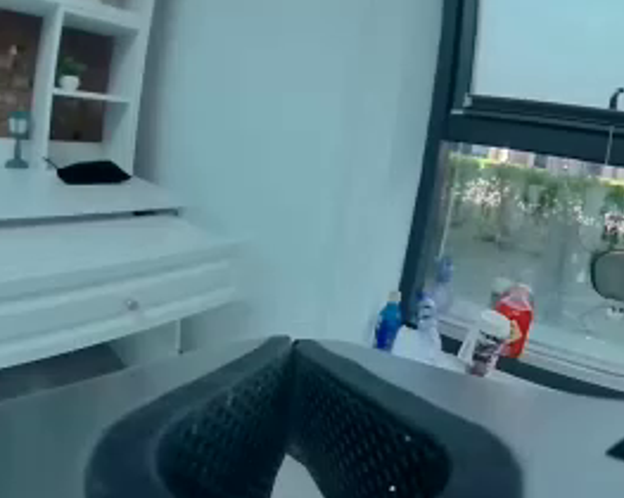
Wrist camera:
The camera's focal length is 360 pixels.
please estimate depth for the surface at (x=119, y=252)
In m, please. -> 0.59 m.
Depth of the surface at (x=402, y=136) from the viewer? In m, please. -> 0.81 m.
I'd like the distance from the camera to the surface at (x=81, y=183). In m, please. -> 0.87 m.
Please tell me the depth of the surface at (x=440, y=243) as seen from the camera. In m, please. -> 1.08 m.
which is nearer, the surface at (x=169, y=157) or the surface at (x=589, y=15) -> The surface at (x=589, y=15).
Guess how far the surface at (x=580, y=65) is from the lens. In m, please. -> 0.76 m.
